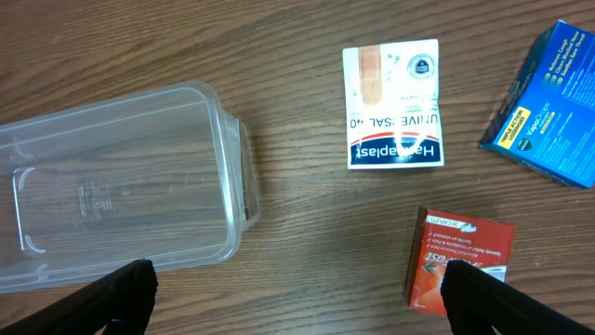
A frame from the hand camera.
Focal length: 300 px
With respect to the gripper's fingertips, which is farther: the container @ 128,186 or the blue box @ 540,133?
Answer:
The container.
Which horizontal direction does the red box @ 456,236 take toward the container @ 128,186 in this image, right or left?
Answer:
Left.
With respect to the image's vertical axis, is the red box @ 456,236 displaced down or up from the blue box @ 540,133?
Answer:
Down.
